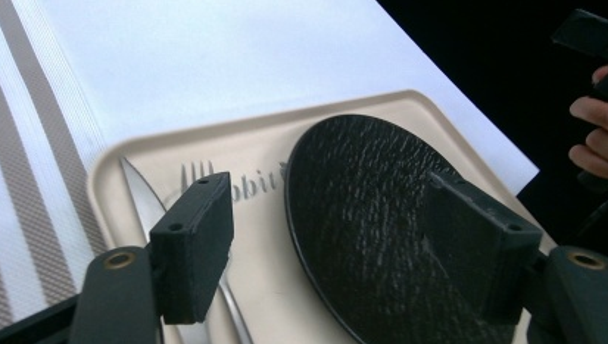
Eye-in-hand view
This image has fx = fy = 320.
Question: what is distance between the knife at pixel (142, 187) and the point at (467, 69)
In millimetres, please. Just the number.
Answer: 881

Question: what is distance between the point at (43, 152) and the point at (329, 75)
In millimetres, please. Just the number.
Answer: 270

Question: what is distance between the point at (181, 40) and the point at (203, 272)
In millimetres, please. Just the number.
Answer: 263

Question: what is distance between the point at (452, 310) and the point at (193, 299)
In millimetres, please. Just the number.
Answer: 215

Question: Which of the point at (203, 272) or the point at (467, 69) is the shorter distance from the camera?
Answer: point at (203, 272)

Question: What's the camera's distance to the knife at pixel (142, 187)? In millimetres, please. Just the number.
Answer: 187

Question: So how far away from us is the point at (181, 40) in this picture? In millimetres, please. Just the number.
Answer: 282

